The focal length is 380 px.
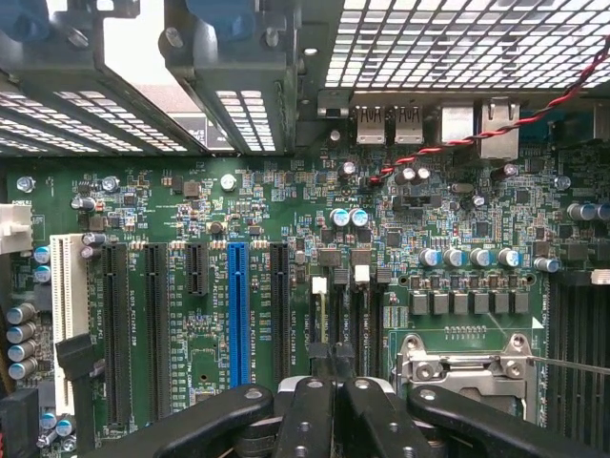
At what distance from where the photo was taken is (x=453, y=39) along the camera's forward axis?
0.11 meters

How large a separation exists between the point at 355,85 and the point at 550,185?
121mm

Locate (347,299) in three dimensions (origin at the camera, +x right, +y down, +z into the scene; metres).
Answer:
(0.022, 0.033, 0.189)

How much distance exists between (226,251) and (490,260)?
0.436 ft

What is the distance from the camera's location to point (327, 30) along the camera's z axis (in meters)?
0.10

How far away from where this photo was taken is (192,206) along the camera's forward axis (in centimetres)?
18.8

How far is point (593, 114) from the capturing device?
0.550 ft

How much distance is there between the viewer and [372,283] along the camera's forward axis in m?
0.19

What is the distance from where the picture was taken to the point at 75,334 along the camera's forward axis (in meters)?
0.18

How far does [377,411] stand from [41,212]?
0.18 meters

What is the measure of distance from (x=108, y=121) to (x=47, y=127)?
0.97 inches

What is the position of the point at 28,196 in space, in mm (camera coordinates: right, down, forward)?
(-138, -19, 185)

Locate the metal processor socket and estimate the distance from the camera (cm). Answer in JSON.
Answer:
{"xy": [467, 368], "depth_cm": 19.1}

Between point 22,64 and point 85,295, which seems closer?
point 22,64

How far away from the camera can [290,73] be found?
86 mm

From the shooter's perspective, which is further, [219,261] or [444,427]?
[219,261]

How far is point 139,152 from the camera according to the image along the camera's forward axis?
17.5 cm
